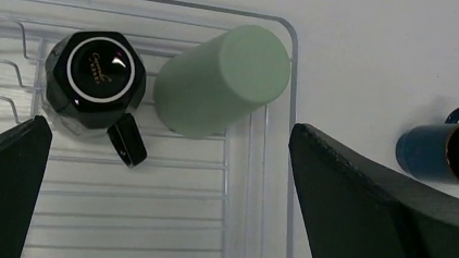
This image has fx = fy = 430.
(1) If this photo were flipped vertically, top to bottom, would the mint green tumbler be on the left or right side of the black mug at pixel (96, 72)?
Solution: right
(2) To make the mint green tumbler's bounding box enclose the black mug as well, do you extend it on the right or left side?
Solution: left
